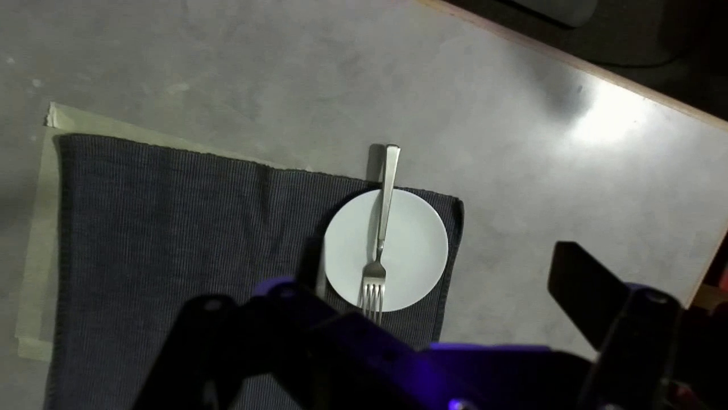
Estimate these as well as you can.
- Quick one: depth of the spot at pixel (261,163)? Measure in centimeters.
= 44.9
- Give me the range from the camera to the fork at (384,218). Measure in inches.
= 18.0
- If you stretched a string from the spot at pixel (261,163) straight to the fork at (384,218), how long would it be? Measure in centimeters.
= 14.6
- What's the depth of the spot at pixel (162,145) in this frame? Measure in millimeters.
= 434
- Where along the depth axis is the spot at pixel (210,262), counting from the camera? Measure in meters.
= 0.455
